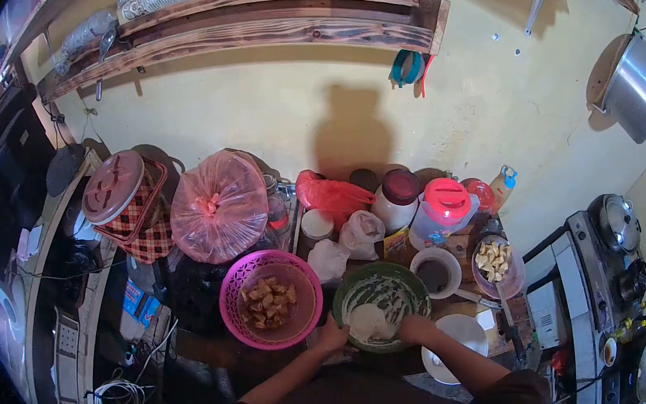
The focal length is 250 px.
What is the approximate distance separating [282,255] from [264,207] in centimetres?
13.8

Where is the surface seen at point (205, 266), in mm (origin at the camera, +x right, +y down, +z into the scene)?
(-313, 173, 605)

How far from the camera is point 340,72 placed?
0.53m

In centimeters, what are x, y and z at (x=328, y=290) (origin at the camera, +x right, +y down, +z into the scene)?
(0.9, 22.0, 59.9)

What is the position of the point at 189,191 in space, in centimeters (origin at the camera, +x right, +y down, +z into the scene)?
(-36.0, -2.2, 61.4)

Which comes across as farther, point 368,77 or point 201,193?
point 201,193

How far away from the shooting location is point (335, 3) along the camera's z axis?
14.83 inches

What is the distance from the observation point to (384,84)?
0.54 metres

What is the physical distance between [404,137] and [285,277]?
0.51 metres

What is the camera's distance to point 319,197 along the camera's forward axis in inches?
26.83

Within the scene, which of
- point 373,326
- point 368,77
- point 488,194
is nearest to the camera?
point 368,77

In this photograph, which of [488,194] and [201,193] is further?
[488,194]

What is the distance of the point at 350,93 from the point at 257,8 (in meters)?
0.31

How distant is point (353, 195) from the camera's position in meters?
0.67

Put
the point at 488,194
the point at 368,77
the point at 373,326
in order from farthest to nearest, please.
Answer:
the point at 488,194 > the point at 373,326 > the point at 368,77

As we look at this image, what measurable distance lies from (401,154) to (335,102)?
0.843 feet

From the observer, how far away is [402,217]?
700 mm

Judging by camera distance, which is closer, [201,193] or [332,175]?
[201,193]

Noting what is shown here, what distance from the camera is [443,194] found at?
57.1 cm

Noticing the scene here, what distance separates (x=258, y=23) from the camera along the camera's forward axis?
277mm

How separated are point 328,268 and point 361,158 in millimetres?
348

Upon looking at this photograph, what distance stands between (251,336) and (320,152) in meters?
0.55

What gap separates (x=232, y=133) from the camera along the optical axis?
28.15 inches
